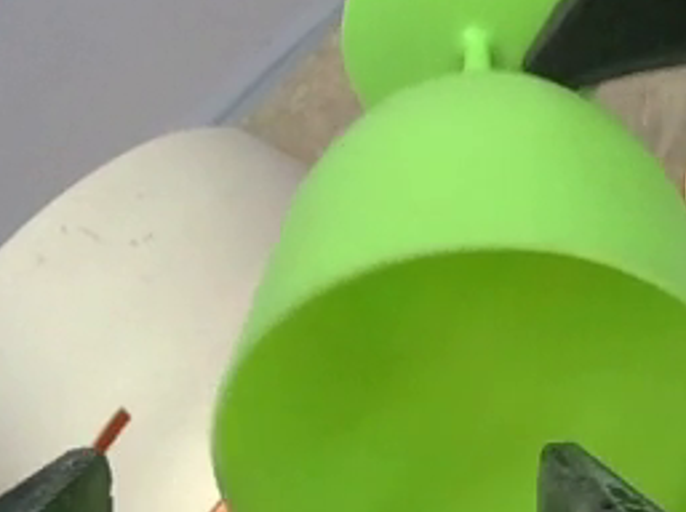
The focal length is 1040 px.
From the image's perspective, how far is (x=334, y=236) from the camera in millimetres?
153

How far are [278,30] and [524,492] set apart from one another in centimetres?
73.6

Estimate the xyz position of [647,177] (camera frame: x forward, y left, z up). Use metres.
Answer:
(0.169, -0.050, 0.013)

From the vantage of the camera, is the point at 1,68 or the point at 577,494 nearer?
the point at 577,494

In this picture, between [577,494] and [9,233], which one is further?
[9,233]

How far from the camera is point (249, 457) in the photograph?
154 millimetres

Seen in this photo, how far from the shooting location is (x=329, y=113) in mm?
810

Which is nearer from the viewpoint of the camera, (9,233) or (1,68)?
(1,68)

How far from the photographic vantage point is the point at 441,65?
289mm

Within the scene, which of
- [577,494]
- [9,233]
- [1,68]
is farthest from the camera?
[9,233]

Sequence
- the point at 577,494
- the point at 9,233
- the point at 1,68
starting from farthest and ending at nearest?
the point at 9,233, the point at 1,68, the point at 577,494

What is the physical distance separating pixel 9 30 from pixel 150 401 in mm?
342

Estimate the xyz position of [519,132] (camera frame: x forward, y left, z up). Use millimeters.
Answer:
(164, -28, 20)

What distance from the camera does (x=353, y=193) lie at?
162mm

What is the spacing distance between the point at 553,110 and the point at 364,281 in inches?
2.08

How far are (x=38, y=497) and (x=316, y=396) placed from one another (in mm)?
46

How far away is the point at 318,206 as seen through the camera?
0.552 feet

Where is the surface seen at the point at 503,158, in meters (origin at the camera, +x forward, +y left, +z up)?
(0.156, -0.024, 0.014)

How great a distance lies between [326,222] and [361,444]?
0.112 ft

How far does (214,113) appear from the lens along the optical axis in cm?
83.0

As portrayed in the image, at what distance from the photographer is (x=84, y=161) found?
0.740 m

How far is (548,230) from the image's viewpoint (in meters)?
0.136

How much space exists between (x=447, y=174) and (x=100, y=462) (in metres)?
0.064
